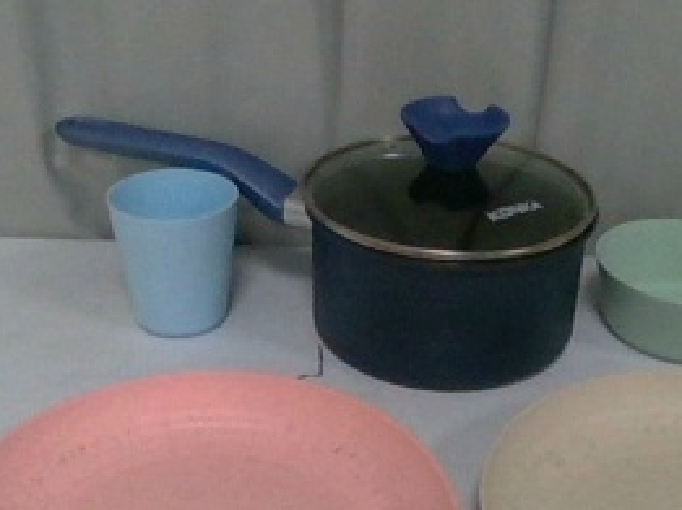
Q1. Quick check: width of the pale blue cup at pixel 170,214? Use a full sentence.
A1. For the pale blue cup at pixel 170,214, the width is 2.6 inches.

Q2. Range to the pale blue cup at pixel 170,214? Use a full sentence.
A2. The distance from the camera to the pale blue cup at pixel 170,214 is 25.0 inches.

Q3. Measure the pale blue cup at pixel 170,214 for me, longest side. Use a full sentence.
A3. The longest measurement of the pale blue cup at pixel 170,214 is around 4.0 inches.

